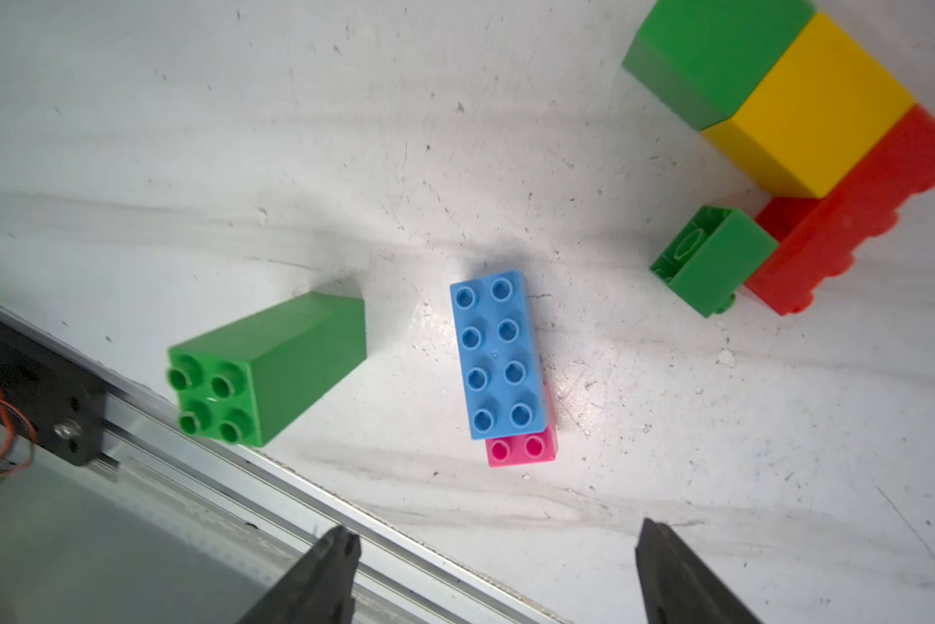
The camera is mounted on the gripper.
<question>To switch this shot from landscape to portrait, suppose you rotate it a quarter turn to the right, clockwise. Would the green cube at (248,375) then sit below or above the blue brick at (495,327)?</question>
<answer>above</answer>
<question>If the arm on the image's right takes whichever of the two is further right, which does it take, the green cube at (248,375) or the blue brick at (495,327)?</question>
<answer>the blue brick</answer>
